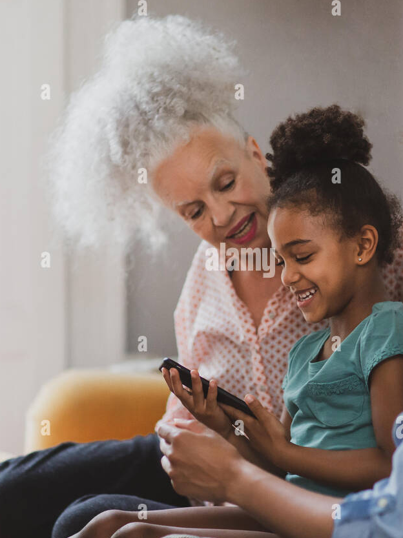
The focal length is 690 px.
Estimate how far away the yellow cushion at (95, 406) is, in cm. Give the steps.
Edges: (26, 415), (168, 395)
Physical span: about 33.2 cm
Span in pixels = sqrt((168 - 26)^2 + (415 - 395)^2) = 143 px
Depth = focal length * physical span / span in pixels = 690 * 33.2 / 143 = 160.2 cm
